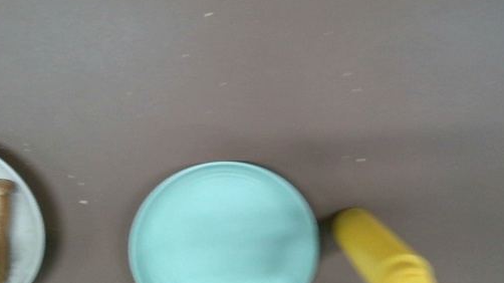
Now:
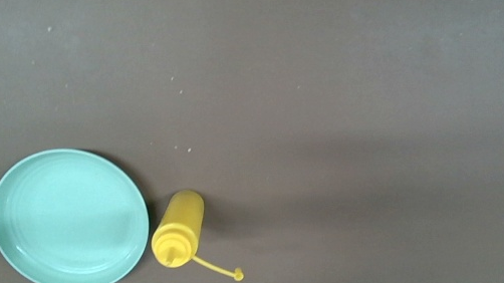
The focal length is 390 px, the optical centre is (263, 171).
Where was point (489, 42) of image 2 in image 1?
out of view
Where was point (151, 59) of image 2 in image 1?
[324, 53]
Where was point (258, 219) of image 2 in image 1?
[431, 239]
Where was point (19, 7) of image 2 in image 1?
out of view
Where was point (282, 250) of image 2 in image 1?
[454, 275]
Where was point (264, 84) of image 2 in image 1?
[450, 82]
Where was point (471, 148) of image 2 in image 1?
out of view
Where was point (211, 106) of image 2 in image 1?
[388, 109]
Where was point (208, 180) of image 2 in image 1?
[378, 195]
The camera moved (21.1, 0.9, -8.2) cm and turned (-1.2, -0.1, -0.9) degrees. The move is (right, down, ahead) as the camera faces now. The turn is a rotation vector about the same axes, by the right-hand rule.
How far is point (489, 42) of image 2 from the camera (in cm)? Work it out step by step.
Same point in image 1: out of view, so can't triangulate
Depth by eye ≈ 52.8 cm
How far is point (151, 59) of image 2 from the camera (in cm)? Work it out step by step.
Same point in image 1: (324, 53)
Lens distortion: small
Corrected for the turn = (324, 53) rotated by (1.2, 0.1, 0.9) degrees = (327, 45)
Shift in x = 327 - 151 = 176 px
Pixels from centre = 327 - 263 = 64 px
Depth = (focal length * move right - pixels from centre * move ahead) / shift = (390 * 21.1 - 64 * (-8.2)) / 176 = (8229 - (-524.8)) / 176 = 8753.8 / 176 = 49.7 cm
